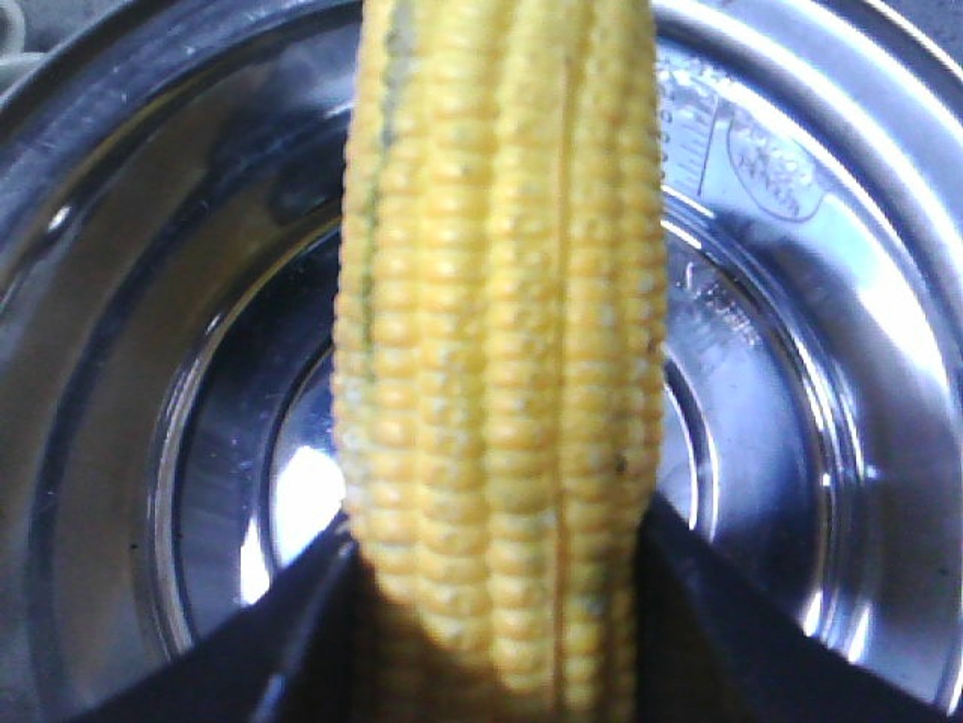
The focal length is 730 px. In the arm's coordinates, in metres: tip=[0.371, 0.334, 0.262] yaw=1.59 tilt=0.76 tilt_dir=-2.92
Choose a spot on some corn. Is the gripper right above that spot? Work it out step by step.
Corn: pixel (500, 332)
Going straight down, the gripper lands at: (491, 546)
Offset right in the picture ≈ 0.009 m
Offset up in the picture ≈ 0.020 m
Picture right, in the arm's axes = (cos(yaw), sin(yaw)) = (cos(1.59), sin(1.59)) = (-0.019, 1.000)
Picture up, in the arm's axes = (-sin(yaw), cos(yaw)) = (-1.000, -0.019)
Move = offset right × picture right + offset up × picture up = 0.009 × (-0.019, 1.000) + 0.020 × (-1.000, -0.019) = (-0.020, 0.009) m
Goal = tip + move = (0.371, 0.334) + (-0.020, 0.009) = (0.351, 0.343) m
Distance to move = √((-0.020)² + 0.009²) = 0.022 m
Lined up (within 0.02 m)? 0.022 ≥ 0.02, so no
